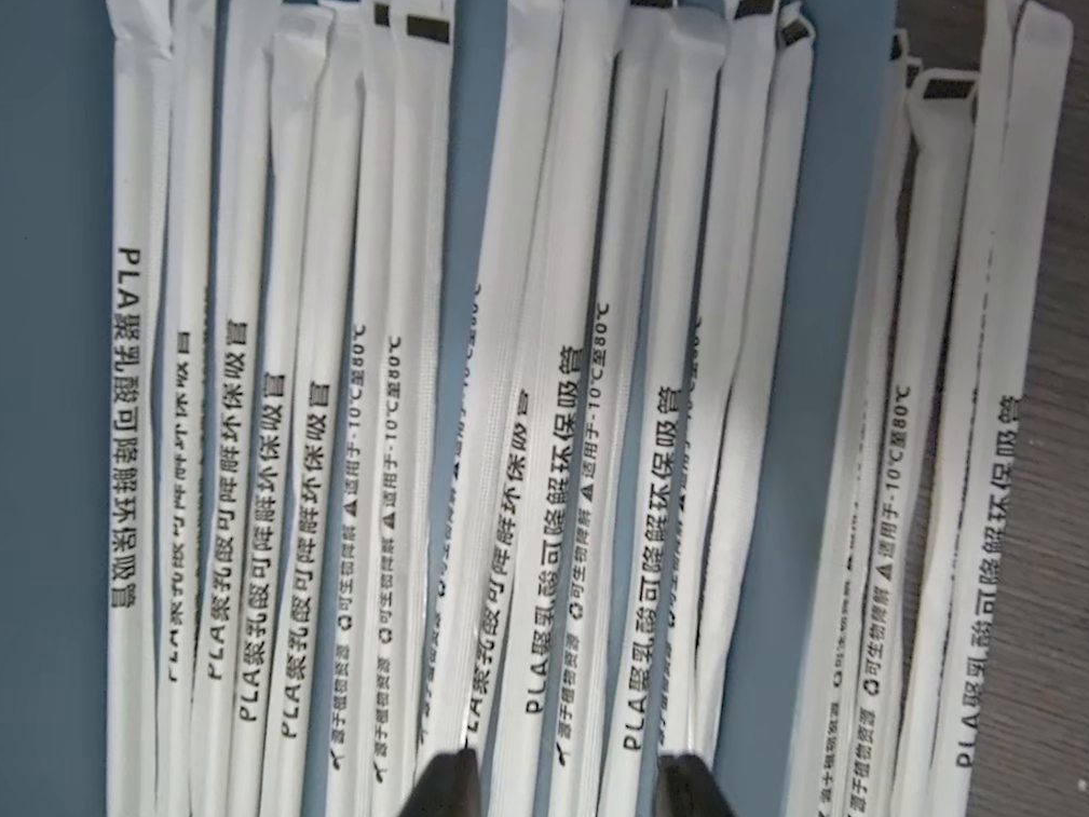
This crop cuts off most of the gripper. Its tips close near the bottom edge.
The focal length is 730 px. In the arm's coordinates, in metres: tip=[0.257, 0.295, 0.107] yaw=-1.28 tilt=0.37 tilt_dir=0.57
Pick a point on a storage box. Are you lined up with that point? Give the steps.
Storage box: pixel (28, 168)
Where the gripper would land: (632, 554)
Gap right in the image ≈ -0.128 m
Gap up in the image ≈ 0.083 m
Image right, in the arm's axes = (cos(yaw), sin(yaw)) = (cos(-1.28), sin(-1.28)) = (0.287, -0.958)
Image up, in the arm's axes = (-sin(yaw), cos(yaw)) = (0.958, 0.287)
Move = gap right · image right + gap up · image up = -0.128 · (0.287, -0.958) + 0.083 · (0.958, 0.287) = (0.043, 0.146) m
Target = tip + move = (0.257, 0.295) + (0.043, 0.146) = (0.300, 0.441) m
Distance to move = √(0.043² + 0.146²) = 0.152 m
Lined up (within 0.02 m)? 0.152 ≥ 0.02, so no
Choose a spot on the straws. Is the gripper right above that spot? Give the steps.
Straws: pixel (310, 396)
Where the gripper would land: (632, 554)
Gap right in the image ≈ -0.081 m
Gap up in the image ≈ 0.035 m
Image right, in the arm's axes = (cos(yaw), sin(yaw)) = (cos(-1.28), sin(-1.28)) = (0.287, -0.958)
Image up, in the arm's axes = (-sin(yaw), cos(yaw)) = (0.958, 0.287)
Move = gap right · image right + gap up · image up = -0.081 · (0.287, -0.958) + 0.035 · (0.958, 0.287) = (0.010, 0.088) m
Target = tip + move = (0.257, 0.295) + (0.010, 0.088) = (0.267, 0.383) m
Distance to move = √(0.010² + 0.088²) = 0.089 m
Lined up (within 0.02 m)? 0.089 ≥ 0.02, so no
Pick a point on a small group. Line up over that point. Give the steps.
Small group: pixel (960, 396)
Where the gripper would land: (632, 554)
Gap right in the image ≈ 0.077 m
Gap up in the image ≈ 0.038 m
Image right, in the arm's axes = (cos(yaw), sin(yaw)) = (cos(-1.28), sin(-1.28)) = (0.287, -0.958)
Image up, in the arm's axes = (-sin(yaw), cos(yaw)) = (0.958, 0.287)
Move = gap right · image right + gap up · image up = 0.077 · (0.287, -0.958) + 0.038 · (0.958, 0.287) = (0.059, -0.063) m
Target = tip + move = (0.257, 0.295) + (0.059, -0.063) = (0.316, 0.232) m
Distance to move = √(0.059² + (-0.063)²) = 0.086 m
Lined up already (within 0.02 m)? 0.086 ≥ 0.02, so no
